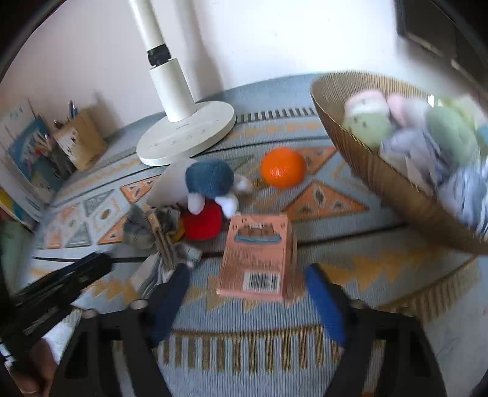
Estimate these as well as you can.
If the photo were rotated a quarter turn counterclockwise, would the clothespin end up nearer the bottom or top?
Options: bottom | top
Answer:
bottom
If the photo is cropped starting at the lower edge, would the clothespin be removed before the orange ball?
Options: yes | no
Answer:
yes
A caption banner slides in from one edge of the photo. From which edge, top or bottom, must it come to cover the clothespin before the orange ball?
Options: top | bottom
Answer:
bottom
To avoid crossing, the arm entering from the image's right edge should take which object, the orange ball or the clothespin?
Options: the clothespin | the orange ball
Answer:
the orange ball
